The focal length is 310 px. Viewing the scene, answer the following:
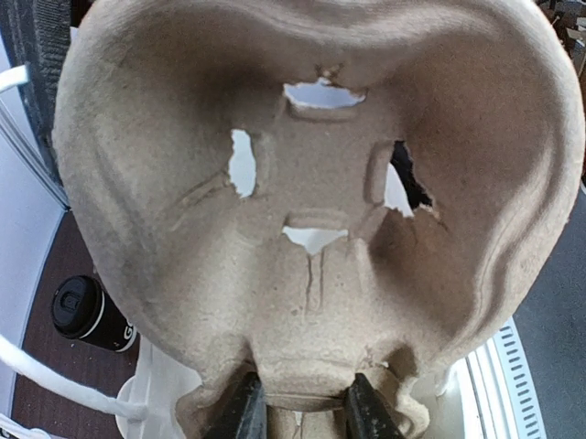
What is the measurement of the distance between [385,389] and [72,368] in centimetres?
51.3

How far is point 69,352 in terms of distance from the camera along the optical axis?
0.38m

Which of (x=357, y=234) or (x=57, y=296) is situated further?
(x=57, y=296)

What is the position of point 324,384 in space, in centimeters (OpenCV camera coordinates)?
(0.7, 4.3, 7.8)

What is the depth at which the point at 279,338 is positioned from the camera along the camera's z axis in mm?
79

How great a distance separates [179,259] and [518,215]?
3.10 inches

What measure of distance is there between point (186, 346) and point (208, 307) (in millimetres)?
12

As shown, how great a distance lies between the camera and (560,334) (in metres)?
0.30

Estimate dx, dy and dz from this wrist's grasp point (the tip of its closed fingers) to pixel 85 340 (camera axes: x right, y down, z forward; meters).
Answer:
(-0.277, 0.091, 0.218)

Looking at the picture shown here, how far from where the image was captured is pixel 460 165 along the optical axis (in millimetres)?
65

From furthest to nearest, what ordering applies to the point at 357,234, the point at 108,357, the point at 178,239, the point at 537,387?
the point at 108,357 > the point at 537,387 > the point at 357,234 > the point at 178,239

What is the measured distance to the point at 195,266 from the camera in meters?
0.08

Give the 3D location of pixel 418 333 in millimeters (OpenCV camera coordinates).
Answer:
(33, 29, 78)

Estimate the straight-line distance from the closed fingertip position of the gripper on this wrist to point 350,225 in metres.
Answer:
0.06

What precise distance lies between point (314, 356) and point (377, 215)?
0.05 m

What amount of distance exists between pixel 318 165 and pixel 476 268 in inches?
2.14

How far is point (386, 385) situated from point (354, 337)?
2.4 centimetres

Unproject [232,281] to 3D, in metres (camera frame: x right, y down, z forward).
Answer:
(-0.020, 0.015, 0.085)

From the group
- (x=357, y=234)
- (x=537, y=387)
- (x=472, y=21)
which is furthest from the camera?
(x=537, y=387)

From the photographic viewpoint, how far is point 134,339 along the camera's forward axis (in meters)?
0.39

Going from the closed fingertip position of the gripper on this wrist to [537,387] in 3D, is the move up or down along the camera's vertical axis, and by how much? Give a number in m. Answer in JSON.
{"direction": "down", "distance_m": 0.147}

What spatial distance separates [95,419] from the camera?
31.8 cm

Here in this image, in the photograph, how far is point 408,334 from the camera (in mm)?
79

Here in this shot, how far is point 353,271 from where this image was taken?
0.293 feet

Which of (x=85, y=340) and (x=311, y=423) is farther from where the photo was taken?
(x=85, y=340)

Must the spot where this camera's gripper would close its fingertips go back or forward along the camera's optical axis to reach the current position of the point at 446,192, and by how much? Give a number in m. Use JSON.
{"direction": "back", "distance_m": 0.023}

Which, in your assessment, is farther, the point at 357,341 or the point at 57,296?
the point at 57,296
